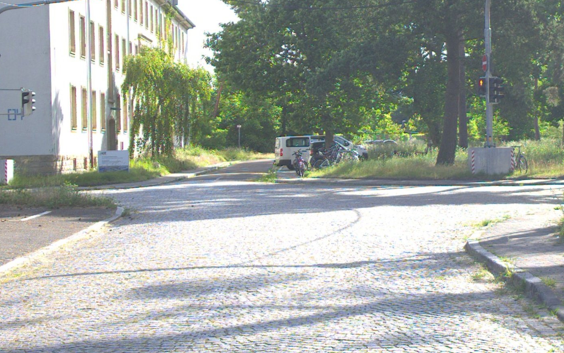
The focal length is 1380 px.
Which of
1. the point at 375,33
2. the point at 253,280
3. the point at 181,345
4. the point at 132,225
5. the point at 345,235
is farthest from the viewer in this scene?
the point at 375,33

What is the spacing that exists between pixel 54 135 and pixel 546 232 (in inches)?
1589

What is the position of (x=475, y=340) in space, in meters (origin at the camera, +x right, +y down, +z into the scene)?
(1.49, 1.25, 10.62)

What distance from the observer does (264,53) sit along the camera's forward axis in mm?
67363

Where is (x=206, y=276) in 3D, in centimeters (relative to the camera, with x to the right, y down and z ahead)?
(-86, 113, 1584)

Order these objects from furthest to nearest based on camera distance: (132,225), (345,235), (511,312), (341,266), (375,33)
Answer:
(375,33)
(132,225)
(345,235)
(341,266)
(511,312)

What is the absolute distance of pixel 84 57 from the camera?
2505 inches

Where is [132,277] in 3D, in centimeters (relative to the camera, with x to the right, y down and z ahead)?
(-172, 115, 1600)

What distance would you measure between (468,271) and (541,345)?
5802mm

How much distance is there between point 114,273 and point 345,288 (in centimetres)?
351

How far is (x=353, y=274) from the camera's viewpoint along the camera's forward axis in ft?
52.4

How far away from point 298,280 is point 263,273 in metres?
1.01

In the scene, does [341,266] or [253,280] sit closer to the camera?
[253,280]

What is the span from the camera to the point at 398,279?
15.1 meters

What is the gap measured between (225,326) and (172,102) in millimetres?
67041

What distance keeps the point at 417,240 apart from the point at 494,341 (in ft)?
34.7

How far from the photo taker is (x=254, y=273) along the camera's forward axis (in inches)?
636

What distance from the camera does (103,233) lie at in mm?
24780

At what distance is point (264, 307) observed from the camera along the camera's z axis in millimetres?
12896

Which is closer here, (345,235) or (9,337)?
(9,337)

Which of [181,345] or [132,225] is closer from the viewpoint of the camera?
[181,345]

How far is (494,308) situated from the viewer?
12.9 meters

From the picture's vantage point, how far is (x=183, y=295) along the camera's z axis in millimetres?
14050
